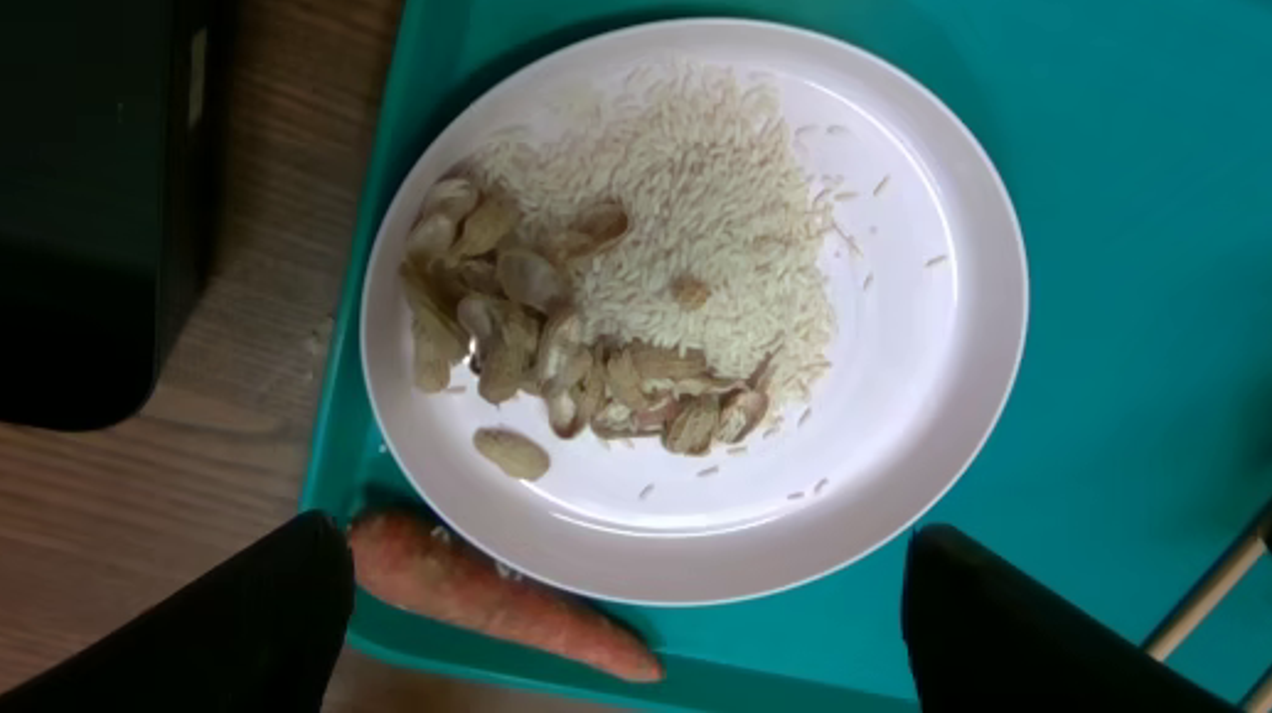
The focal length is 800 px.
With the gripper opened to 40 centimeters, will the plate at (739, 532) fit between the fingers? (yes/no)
yes

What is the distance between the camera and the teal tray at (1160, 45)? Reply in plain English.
From the lens, the teal tray at (1160, 45) is about 21.6 centimeters away.

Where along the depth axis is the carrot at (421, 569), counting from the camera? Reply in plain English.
From where the picture was taken, the carrot at (421, 569) is about 25.8 centimeters away.

